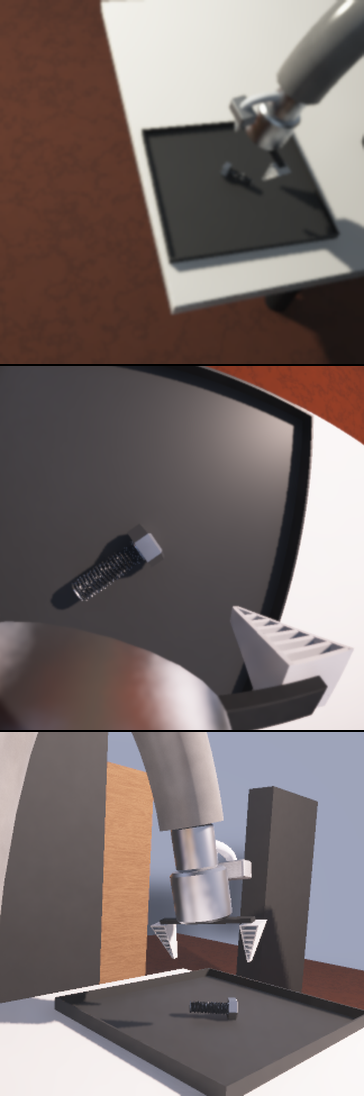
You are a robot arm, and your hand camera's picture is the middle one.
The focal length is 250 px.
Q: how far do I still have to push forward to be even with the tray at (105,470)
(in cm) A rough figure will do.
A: Roughly 9 cm.
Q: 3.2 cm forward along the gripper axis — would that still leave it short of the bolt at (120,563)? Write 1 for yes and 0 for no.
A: 1
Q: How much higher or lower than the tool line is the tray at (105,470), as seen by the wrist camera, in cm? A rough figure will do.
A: Up 6 cm.
